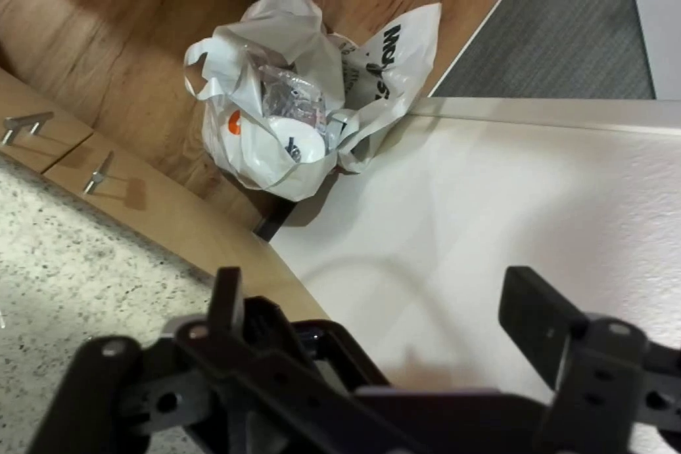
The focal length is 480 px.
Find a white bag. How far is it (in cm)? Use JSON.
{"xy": [369, 77], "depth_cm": 96.0}
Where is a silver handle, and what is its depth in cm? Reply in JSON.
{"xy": [15, 122], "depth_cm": 51.7}
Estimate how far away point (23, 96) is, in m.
0.795
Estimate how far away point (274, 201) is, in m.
1.264
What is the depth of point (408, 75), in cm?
86.8
